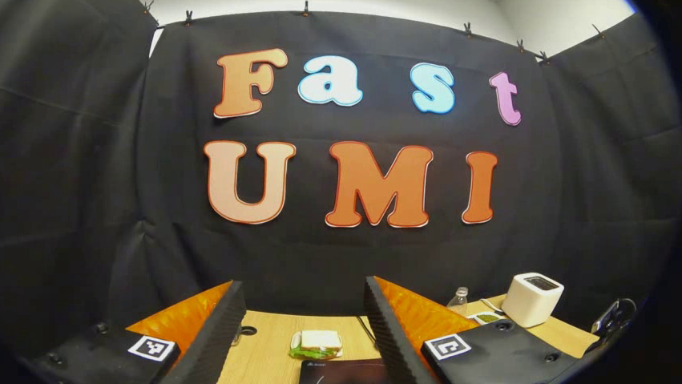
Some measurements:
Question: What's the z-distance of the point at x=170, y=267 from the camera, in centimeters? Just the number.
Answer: 73.5

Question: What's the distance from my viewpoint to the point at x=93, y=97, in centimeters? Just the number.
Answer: 42.3

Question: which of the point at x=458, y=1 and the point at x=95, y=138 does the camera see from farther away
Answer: point at x=458, y=1

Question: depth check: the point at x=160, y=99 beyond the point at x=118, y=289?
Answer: yes

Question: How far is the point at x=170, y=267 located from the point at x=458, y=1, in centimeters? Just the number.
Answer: 214.2

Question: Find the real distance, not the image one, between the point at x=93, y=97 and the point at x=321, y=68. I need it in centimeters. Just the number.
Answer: 79.0

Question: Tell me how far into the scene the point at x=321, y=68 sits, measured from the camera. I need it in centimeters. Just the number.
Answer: 82.5

